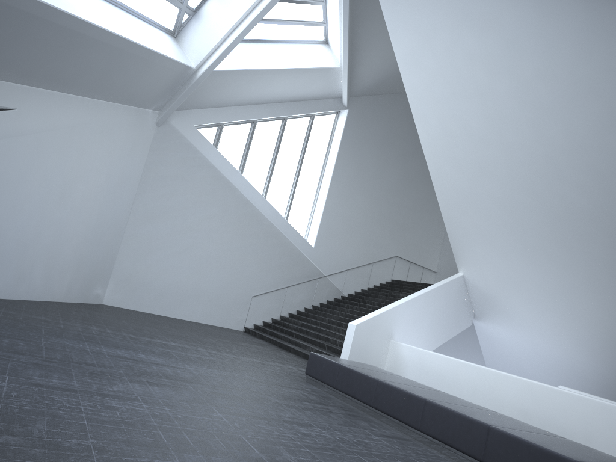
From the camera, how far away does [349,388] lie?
892cm

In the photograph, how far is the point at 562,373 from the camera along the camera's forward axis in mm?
15765

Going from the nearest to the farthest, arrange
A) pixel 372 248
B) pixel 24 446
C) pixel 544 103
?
pixel 24 446 → pixel 544 103 → pixel 372 248

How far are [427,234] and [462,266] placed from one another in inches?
347

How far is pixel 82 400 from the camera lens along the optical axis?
5057 millimetres

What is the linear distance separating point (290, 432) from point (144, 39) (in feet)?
32.0

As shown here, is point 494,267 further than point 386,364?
Yes

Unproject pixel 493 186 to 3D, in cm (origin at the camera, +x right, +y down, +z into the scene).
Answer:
(459, -109, 1320)

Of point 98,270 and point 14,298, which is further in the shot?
point 98,270

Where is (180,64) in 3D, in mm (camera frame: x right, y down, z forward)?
(-3347, -4355, 13967)

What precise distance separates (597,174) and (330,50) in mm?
11369

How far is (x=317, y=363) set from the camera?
10024 mm

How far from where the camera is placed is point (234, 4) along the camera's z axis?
13519mm

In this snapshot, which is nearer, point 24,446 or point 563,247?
point 24,446

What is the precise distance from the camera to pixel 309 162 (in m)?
21.4

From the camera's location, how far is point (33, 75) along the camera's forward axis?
10.3 metres

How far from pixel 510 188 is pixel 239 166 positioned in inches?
387

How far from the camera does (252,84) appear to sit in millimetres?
17257

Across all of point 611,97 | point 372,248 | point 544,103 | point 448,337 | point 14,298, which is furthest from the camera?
point 372,248

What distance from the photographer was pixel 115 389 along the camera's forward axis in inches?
229

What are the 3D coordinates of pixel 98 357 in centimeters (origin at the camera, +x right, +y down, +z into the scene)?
(-291, 176, 743)

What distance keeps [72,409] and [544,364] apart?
1523 cm

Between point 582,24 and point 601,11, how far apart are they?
16.7 inches
